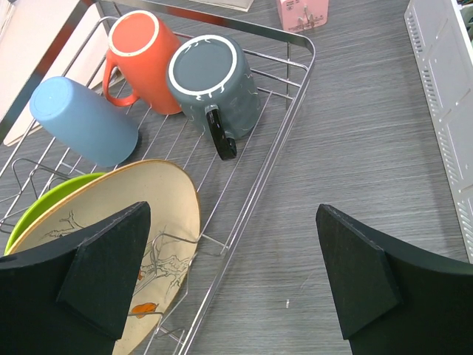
compared to the green plate at (40, 205), the beige plate at (160, 183) is more to the right in this shot.
The light blue mug at (75, 114), compared to the beige plate at (160, 183), appears on the left side in the image.
The way the light blue mug at (75, 114) must go, vertically in the frame, to land at the beige plate at (160, 183) is down.
The way the light blue mug at (75, 114) must go, vertically in the frame, to land at the green plate at (40, 205) is down.
